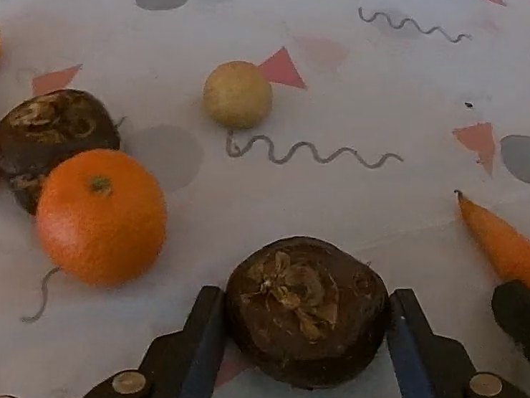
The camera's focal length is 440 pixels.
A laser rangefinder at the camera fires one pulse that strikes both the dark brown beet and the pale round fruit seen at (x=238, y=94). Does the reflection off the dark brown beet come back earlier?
yes
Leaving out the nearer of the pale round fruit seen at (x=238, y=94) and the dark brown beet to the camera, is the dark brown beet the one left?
no
